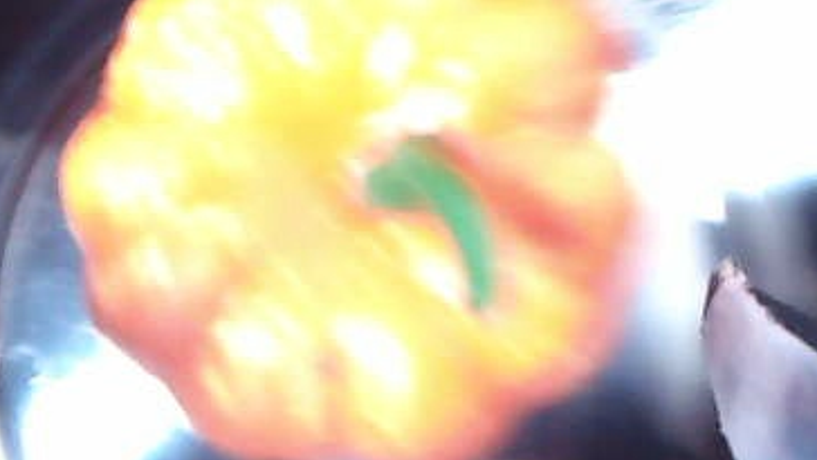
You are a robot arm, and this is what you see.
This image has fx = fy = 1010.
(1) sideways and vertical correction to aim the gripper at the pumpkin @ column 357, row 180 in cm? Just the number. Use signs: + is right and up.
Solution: (0.1, 1.7)
